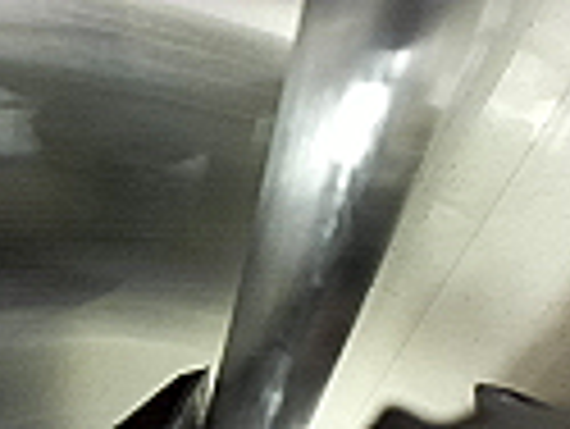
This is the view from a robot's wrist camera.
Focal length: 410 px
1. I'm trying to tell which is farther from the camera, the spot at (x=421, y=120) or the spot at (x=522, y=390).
The spot at (x=522, y=390).
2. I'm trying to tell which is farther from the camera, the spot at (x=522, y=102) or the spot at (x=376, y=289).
The spot at (x=376, y=289).
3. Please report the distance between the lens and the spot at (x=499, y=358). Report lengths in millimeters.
It's 810 millimetres away.
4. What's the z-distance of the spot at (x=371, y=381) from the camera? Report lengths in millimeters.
Around 900 millimetres.
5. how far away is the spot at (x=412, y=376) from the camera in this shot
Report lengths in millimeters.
872 millimetres from the camera.
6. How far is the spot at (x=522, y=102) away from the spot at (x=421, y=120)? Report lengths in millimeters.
Looks like 752 millimetres.
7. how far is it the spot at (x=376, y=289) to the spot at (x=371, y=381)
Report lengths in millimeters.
Straight line: 224 millimetres.
